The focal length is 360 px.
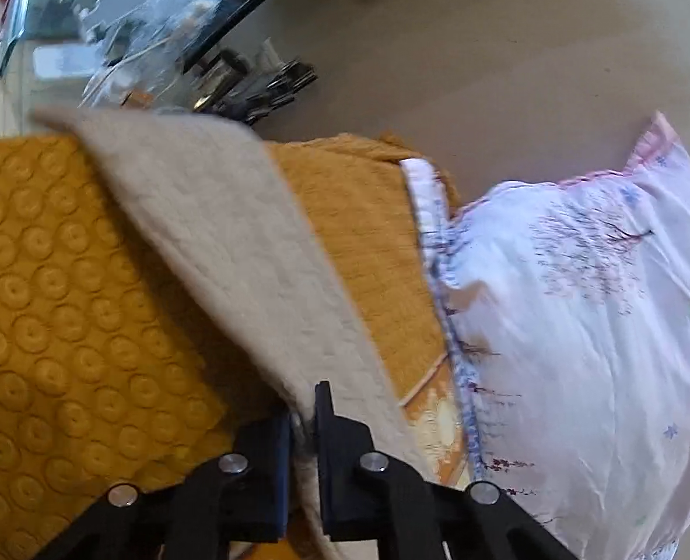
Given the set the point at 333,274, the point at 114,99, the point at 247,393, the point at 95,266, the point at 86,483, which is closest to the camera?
the point at 86,483

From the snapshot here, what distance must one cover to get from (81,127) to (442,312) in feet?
0.948

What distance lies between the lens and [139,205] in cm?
9.9

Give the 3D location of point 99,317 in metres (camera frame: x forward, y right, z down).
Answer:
(0.087, -0.071, 0.010)

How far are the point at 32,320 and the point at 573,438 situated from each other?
359mm

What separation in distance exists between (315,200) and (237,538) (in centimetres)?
16.9

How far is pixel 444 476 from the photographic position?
0.250m

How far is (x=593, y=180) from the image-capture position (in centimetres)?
29.5

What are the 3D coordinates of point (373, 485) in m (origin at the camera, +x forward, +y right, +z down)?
(0.071, 0.007, 0.045)

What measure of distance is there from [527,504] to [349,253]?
0.310 metres

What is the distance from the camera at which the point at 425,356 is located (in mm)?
262

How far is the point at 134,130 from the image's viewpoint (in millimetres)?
106

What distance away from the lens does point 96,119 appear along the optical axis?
3.67 inches

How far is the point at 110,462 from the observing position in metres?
0.077

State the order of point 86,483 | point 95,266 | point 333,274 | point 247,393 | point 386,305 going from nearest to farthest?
1. point 86,483
2. point 95,266
3. point 247,393
4. point 333,274
5. point 386,305

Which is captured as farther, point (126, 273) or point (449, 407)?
point (449, 407)

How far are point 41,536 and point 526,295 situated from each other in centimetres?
32.5

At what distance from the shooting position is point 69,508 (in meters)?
0.061

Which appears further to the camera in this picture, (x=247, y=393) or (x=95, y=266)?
(x=247, y=393)

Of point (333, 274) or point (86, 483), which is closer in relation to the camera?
point (86, 483)

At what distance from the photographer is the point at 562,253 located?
10.63 inches

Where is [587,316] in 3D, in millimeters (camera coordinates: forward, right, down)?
(251, 205, 26)

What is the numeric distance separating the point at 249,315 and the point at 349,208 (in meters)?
0.124
